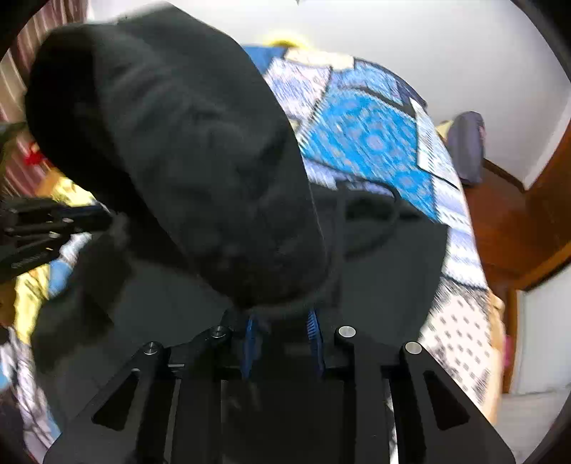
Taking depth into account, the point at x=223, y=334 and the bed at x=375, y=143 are 40.1cm apart.
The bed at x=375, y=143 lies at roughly 35.3cm from the camera.
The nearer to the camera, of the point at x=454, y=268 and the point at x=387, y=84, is the point at x=454, y=268.
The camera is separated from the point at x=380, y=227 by 23.2cm.
